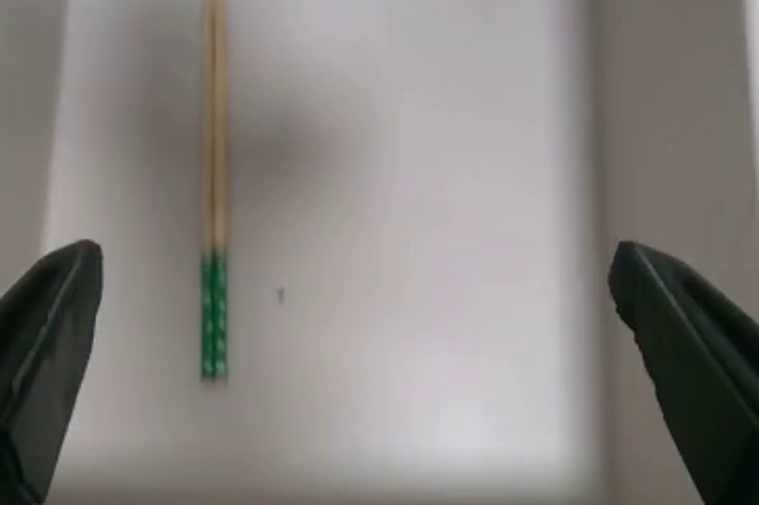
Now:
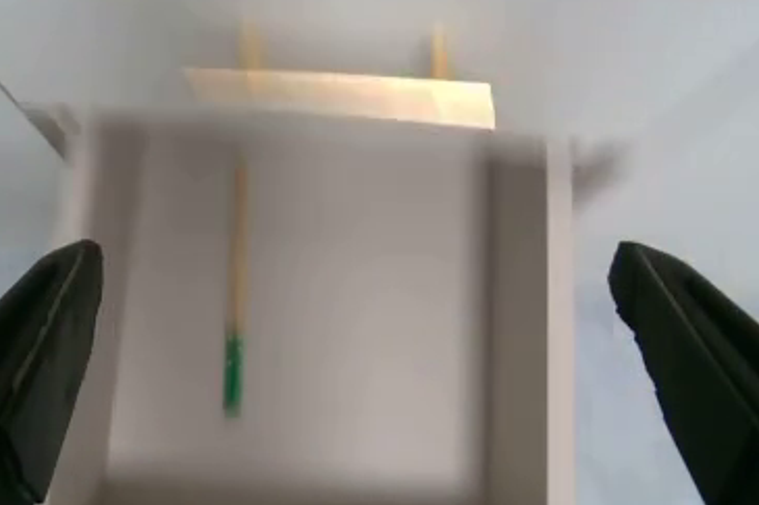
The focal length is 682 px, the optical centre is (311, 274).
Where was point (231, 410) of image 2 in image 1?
[214, 373]
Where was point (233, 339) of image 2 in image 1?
[213, 263]
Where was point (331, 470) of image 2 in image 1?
[374, 461]
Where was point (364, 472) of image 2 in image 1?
[426, 462]
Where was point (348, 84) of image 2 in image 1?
out of view
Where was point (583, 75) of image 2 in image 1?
out of view
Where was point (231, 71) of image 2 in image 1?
out of view
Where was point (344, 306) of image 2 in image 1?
[381, 211]
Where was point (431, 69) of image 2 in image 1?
out of view
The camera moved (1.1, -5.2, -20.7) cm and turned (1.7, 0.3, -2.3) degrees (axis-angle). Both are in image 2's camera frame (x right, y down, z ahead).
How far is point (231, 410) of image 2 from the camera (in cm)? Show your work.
Same point in image 1: (214, 373)
Lens distortion: small
With the camera's turn undone = (214, 373) rotated by (-1.7, -0.3, 2.3) degrees = (206, 390)
Parallax in x = 206 - 231 = -25 px
Pixels from centre = 206 - 311 = -105 px
Depth = (focal length * move right - pixels from centre * move ahead) / parallax = (682 * 1.1 - (-105) * (-20.7)) / (-25) = (750.2 - 2173.5) / (-25) = -1423.3 / (-25) = 56.9 cm
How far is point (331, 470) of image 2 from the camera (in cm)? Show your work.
Same point in image 1: (374, 461)
Lens distortion: small
With the camera's turn undone = (374, 461) rotated by (-1.7, -0.3, 2.3) degrees = (363, 485)
Parallax in x = 363 - 331 = 32 px
Pixels from centre = 363 - 311 = 52 px
Depth = (focal length * move right - pixels from centre * move ahead) / parallax = (682 * 1.1 - 52 * (-20.7)) / 32 = (750.2 - (-1076.4)) / 32 = 1826.6 / 32 = 57.1 cm
